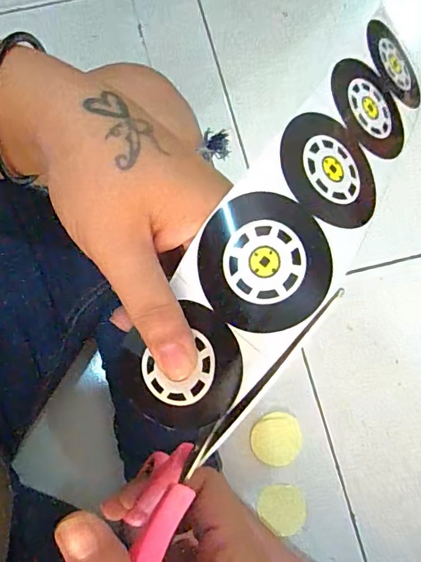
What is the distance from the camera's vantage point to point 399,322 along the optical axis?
0.517 m

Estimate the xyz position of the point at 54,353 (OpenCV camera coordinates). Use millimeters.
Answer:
(-130, 61, 375)

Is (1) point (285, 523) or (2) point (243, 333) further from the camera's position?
(1) point (285, 523)

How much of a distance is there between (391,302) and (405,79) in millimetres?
314

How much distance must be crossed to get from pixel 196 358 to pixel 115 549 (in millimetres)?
69

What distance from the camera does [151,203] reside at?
6.21 inches

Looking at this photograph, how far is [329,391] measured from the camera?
49.7 cm

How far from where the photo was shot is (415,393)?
507 mm

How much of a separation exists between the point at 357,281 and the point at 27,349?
343 millimetres

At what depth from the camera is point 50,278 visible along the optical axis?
1.188ft

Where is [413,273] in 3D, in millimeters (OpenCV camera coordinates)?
(219, -8, 529)

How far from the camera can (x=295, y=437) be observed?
1.546 ft

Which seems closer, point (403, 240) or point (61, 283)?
point (61, 283)

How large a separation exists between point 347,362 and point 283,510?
164mm

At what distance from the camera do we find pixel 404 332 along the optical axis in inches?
20.33

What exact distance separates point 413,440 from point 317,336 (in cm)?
14.3

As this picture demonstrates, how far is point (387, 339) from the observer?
1.682ft

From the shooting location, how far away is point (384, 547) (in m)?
0.465

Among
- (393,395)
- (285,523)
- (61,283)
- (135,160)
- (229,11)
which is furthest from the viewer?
(229,11)

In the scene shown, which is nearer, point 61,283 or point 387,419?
point 61,283

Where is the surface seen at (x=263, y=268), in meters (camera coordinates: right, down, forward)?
(0.018, -0.004, 0.163)

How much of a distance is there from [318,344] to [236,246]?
14.39 inches

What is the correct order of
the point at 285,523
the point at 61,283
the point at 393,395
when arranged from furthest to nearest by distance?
the point at 393,395 > the point at 285,523 > the point at 61,283
